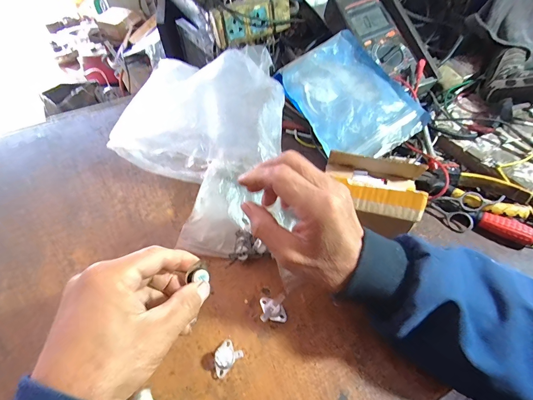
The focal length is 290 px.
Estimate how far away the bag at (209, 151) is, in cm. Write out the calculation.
Edge pixels: (225, 50), (225, 258)
Real span ≈ 29.4 cm
Apparent span = 258 - 50 = 208 px
Depth = focal length · real span / apparent span = 290 · 29.4 / 208 = 41.0 cm
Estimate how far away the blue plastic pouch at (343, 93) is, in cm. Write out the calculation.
Edge pixels: (316, 46), (387, 152)
Real span ≈ 19.2 cm
Apparent span = √((387 - 316)² + (152 - 46)²) = 128 px
Depth = focal length · real span / apparent span = 290 · 19.2 / 128 = 43.5 cm
